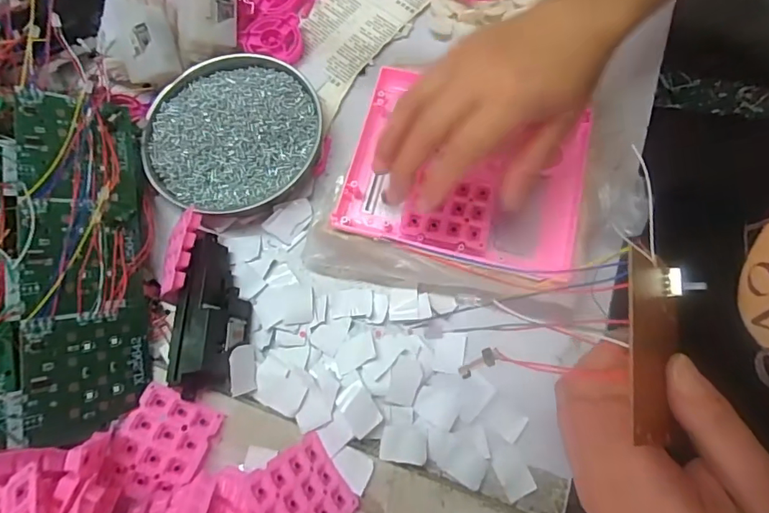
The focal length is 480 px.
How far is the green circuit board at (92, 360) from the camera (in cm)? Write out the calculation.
Edges: (141, 295), (28, 445)
Physical size ≈ 11.5 cm
Size in the image = √((141 − 28)² + (445 − 295)²) = 188 px
Distance from the camera = focal length × physical size ÷ size in the image = 480 × 11.5 ÷ 188 = 29.4 cm
